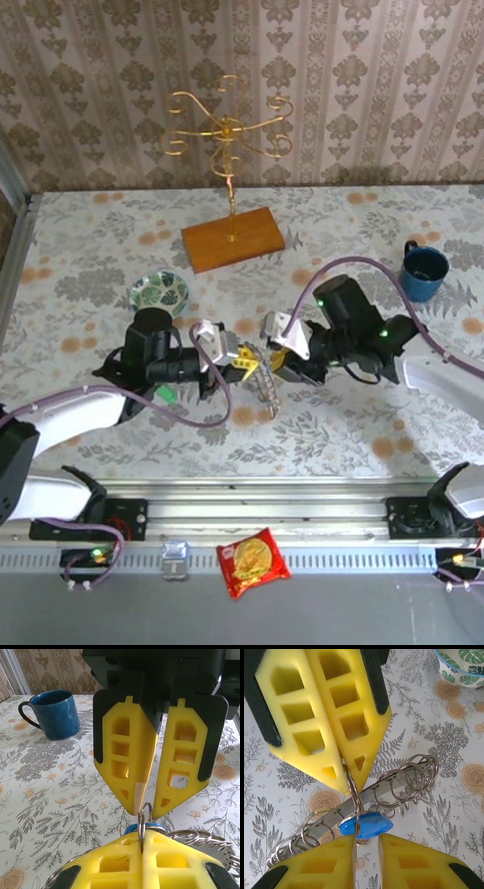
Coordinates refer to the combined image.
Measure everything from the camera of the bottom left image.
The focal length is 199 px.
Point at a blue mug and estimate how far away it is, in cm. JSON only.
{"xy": [53, 713], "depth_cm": 39.9}
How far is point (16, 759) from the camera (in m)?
0.402
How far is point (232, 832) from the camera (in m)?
0.253
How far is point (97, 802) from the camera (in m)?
0.304
